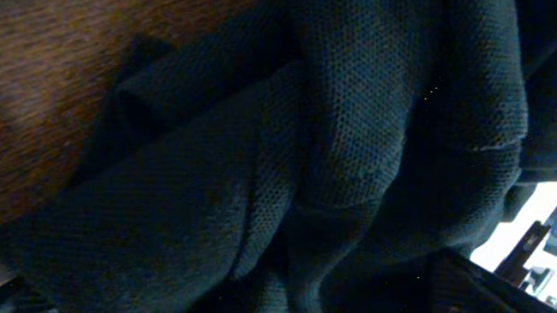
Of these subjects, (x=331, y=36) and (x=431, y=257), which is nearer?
(x=331, y=36)

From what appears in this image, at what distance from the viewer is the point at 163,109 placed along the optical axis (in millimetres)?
79

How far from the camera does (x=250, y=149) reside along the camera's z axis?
2.80 inches

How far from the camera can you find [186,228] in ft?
0.221

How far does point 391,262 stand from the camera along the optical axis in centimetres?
9.7

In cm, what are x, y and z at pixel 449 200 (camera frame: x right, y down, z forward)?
(3.8, 1.0, 8.9)

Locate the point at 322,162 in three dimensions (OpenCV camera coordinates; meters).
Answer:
(0.008, 0.001, 0.073)

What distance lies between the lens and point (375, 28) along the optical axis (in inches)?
2.82

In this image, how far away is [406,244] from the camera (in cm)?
9.3

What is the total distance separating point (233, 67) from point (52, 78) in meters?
0.037

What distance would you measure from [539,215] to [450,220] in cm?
64.7

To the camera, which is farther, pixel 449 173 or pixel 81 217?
pixel 449 173

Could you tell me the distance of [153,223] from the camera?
0.067 meters

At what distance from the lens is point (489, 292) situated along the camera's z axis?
0.250ft

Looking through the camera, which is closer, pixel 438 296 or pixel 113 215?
pixel 113 215

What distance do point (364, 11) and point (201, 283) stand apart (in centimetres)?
5.9

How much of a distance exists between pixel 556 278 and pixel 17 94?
3172mm

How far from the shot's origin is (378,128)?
0.074 meters

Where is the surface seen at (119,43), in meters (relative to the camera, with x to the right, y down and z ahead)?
(-0.035, -0.025, 0.082)

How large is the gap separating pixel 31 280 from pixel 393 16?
0.080 meters
